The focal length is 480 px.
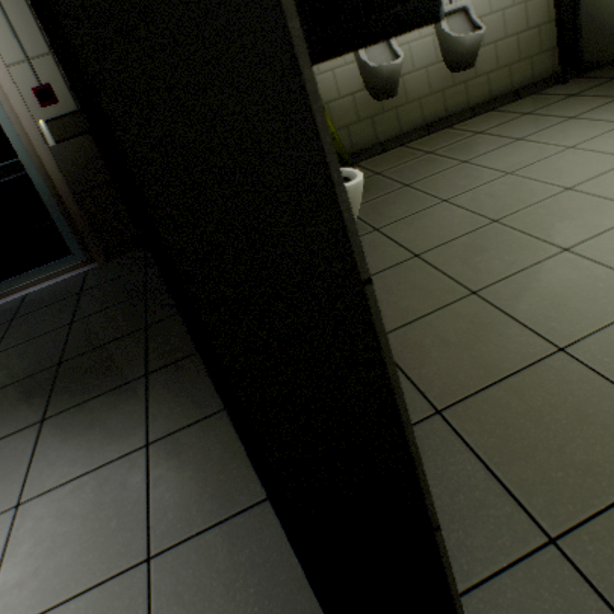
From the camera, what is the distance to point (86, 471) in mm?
1959

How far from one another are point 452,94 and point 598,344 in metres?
3.42

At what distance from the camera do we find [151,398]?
223 cm

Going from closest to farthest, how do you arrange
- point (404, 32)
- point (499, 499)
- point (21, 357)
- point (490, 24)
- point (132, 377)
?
point (404, 32) → point (499, 499) → point (132, 377) → point (21, 357) → point (490, 24)

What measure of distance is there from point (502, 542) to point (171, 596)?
0.89 m

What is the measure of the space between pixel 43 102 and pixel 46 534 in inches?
117

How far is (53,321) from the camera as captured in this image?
3.31m

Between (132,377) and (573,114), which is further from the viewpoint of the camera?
(573,114)

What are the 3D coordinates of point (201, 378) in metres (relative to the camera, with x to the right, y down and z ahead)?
(-0.47, 0.30, 2.24)

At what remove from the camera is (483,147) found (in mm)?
3706

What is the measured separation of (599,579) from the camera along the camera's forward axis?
115cm

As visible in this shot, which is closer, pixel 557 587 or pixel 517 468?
pixel 557 587

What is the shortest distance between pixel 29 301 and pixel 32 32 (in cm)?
198

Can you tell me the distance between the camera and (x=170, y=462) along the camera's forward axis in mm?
1862

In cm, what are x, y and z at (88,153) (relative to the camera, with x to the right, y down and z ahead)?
(-171, -122, 366)

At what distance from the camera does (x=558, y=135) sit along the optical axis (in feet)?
11.3

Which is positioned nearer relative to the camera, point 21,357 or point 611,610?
point 611,610

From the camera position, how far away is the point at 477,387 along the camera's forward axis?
1.71 m

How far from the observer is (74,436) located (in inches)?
85.3

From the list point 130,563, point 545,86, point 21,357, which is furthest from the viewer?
point 545,86

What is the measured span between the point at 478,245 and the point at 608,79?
10.4 feet

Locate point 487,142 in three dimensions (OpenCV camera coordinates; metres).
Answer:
(1.46, -1.34, 3.77)

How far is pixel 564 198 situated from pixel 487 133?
160 cm
